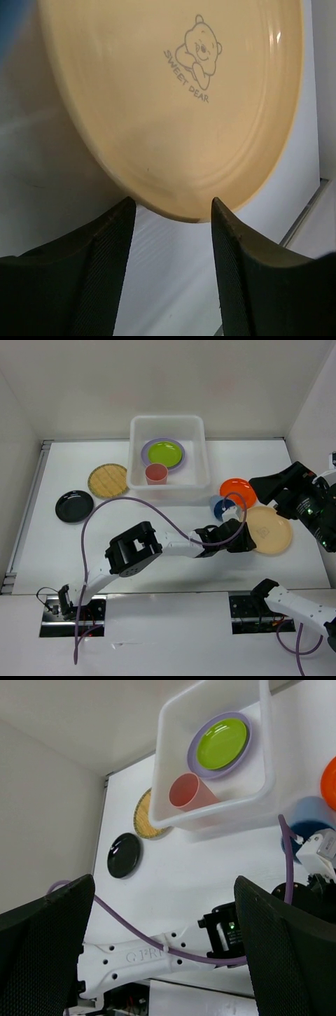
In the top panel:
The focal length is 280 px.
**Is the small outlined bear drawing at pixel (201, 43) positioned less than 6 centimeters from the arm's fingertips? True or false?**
false

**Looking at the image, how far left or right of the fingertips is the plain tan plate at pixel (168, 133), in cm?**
left: 0.2 centimeters

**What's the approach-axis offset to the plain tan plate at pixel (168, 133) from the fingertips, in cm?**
3.1 centimeters

